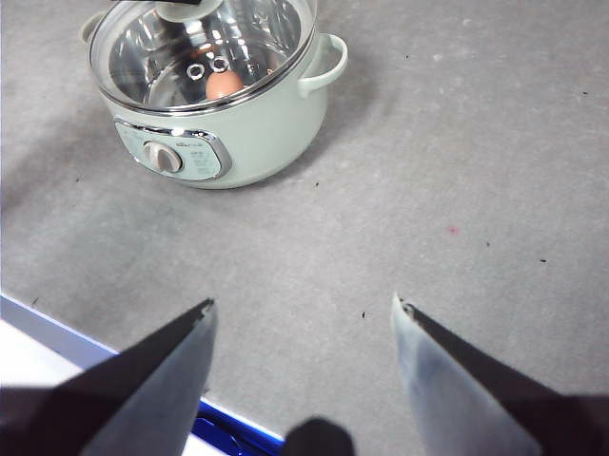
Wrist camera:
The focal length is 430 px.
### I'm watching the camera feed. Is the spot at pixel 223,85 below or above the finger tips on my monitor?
Above.

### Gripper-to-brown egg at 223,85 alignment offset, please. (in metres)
0.101 m left, 0.046 m up.

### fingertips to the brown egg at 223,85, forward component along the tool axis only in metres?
~0.411 m.

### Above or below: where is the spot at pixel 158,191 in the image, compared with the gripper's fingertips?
Above.

